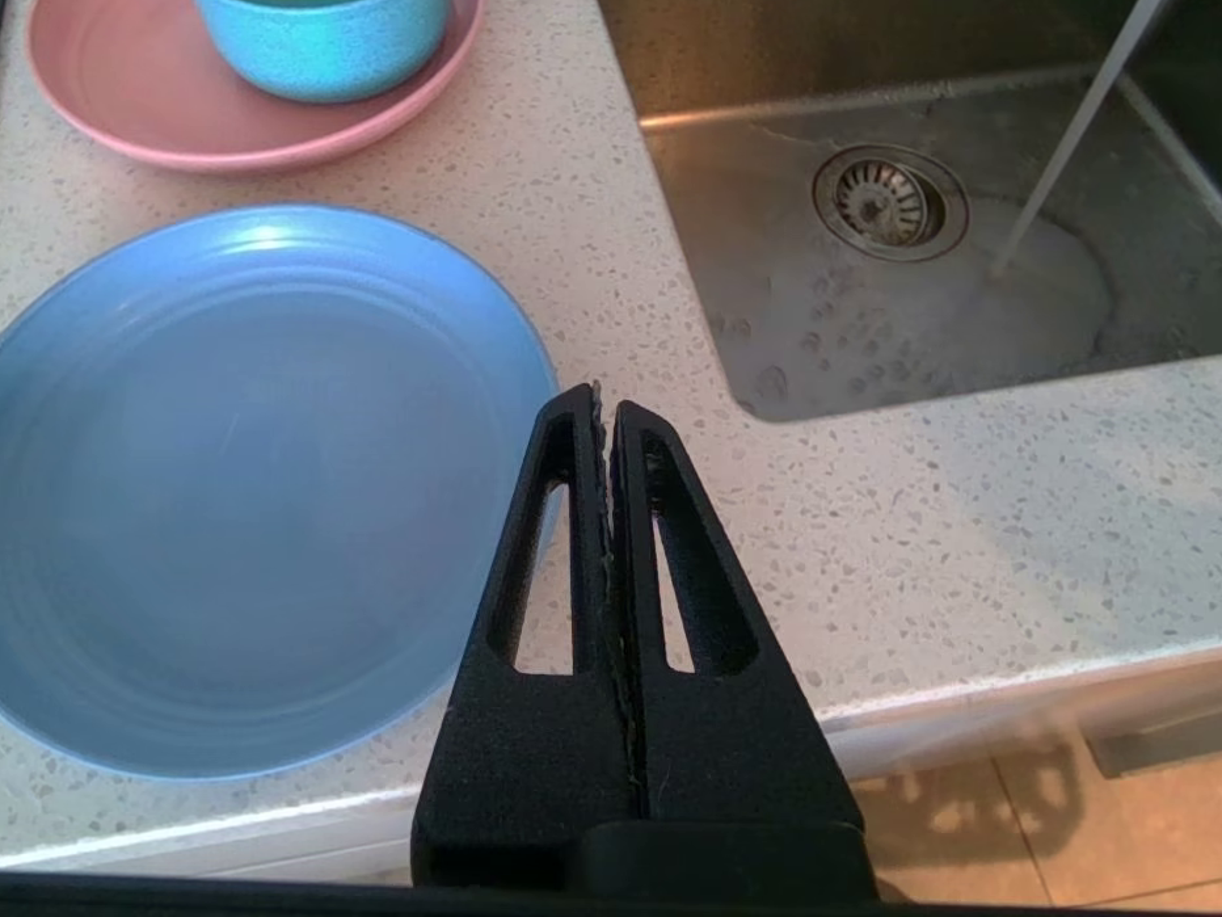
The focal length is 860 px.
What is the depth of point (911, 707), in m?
0.27
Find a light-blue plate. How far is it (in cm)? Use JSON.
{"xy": [223, 472], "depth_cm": 29.7}
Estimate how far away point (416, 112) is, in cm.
36.0
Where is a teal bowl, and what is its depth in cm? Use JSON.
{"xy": [328, 36], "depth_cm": 33.8}
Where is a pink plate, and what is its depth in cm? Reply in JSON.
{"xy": [135, 79], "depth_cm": 38.8}
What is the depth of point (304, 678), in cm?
26.4
